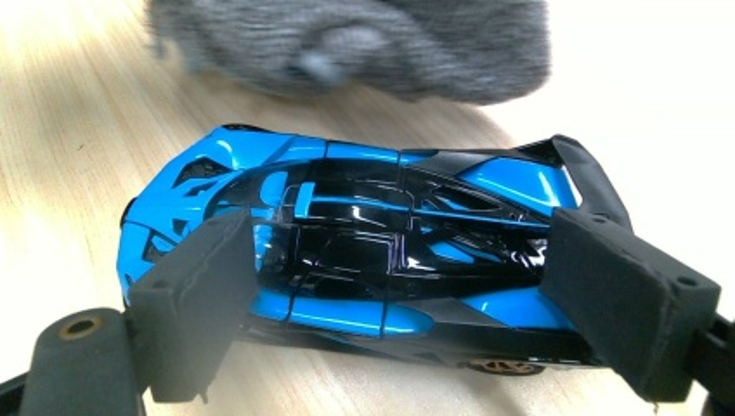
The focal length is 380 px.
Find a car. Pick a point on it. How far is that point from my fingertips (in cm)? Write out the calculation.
Where the fingertips would meet: pixel (396, 229), depth ≈ 11.2 cm
Car: pixel (401, 233), depth ≈ 10.0 cm
Ahead = object depth - fingertip depth = 10.0 - 11.2 = -1.2 cm
Right of the fingertips ≈ 0.0 cm
Down from the fingertips ≈ 0.0 cm
Total distance = sqrt(ahead^2 + right^2 + down^2) = sqrt((-1.2)^2 + 0.0^2 + 0.0^2) = 1.2 cm
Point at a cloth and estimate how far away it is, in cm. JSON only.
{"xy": [460, 51], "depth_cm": 12.5}
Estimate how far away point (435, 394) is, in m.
0.109
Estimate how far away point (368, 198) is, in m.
0.103
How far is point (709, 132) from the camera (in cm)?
16.6
